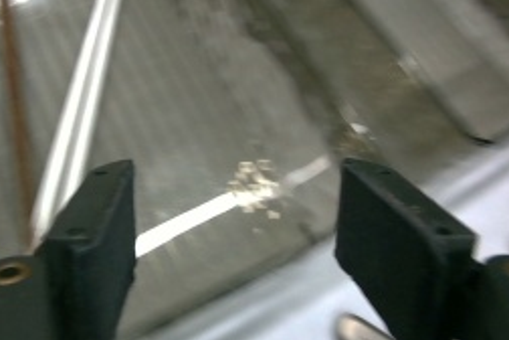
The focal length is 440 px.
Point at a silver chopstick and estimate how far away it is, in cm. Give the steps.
Location: (89, 90)
Edge pixels: (69, 86), (102, 95)
Apparent size = √((102 − 69)² + (95 − 86)²) = 34 px
Physical size ≈ 1.8 cm
Depth = focal length × physical size ÷ apparent size = 440 × 1.8 ÷ 34 = 23.3 cm
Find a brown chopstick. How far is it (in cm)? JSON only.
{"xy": [11, 90], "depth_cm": 23.3}
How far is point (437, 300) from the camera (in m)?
0.07
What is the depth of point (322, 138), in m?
0.25
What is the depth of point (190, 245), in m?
0.21
